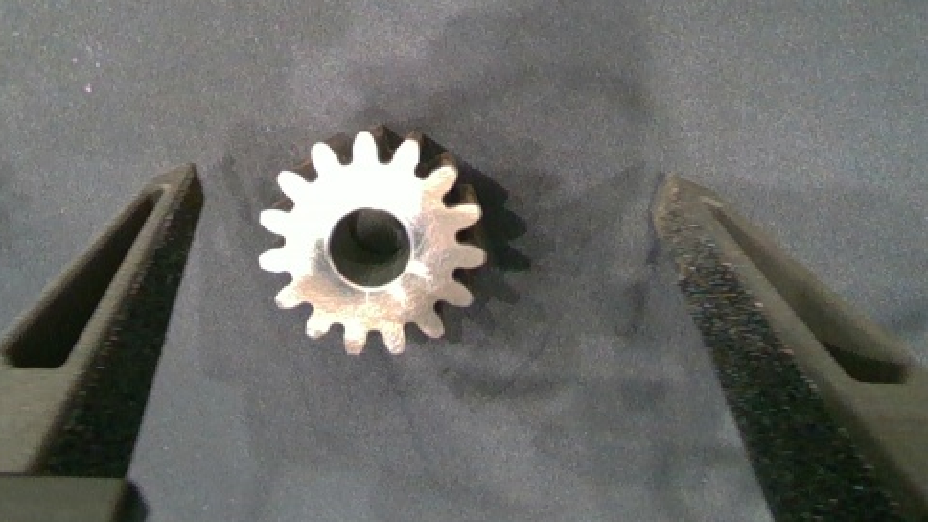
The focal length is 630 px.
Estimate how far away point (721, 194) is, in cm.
13.1
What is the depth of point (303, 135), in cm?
13.5
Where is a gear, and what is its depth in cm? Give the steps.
Pixel: (371, 256)
Endpoints: (367, 131), (375, 331)
Size in the image = sqrt((375 - 367)^2 + (331 - 131)^2) = 200 px
Actual size: about 3.7 cm
Distance = focal length * actual size / size in the image = 630 * 3.7 / 200 = 11.7 cm
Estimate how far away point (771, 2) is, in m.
0.123
